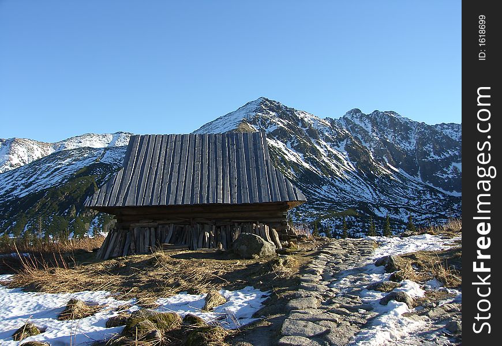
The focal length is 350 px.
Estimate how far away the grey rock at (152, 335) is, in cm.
491.0
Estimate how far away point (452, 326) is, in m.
4.664
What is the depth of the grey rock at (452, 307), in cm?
544.1
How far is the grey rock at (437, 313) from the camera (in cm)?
525.8
